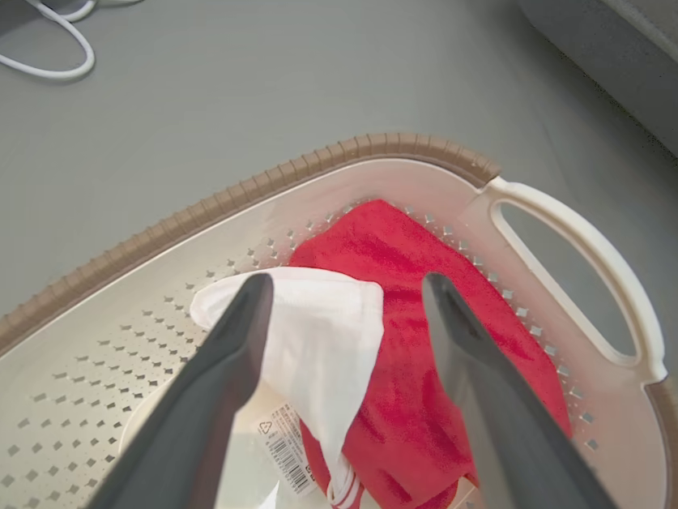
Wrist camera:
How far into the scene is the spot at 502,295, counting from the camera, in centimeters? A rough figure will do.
22
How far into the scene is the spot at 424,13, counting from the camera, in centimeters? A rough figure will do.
44
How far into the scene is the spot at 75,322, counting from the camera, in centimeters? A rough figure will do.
18
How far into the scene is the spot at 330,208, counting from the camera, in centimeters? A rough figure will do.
22
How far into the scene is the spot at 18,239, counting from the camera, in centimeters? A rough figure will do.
34
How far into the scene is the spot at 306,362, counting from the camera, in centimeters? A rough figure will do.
21
